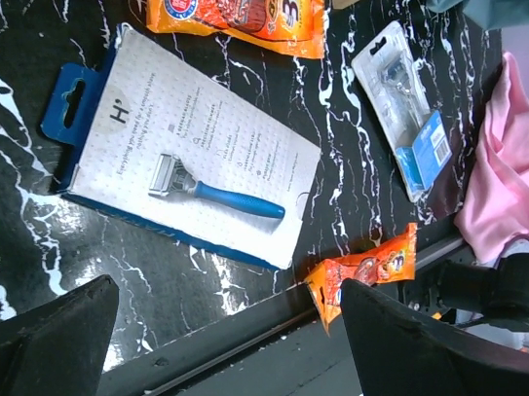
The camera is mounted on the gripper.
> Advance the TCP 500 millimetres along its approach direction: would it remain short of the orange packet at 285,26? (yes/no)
no
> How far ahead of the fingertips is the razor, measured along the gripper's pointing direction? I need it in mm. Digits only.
115
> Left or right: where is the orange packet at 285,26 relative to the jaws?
right
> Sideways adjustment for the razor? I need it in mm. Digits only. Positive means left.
42
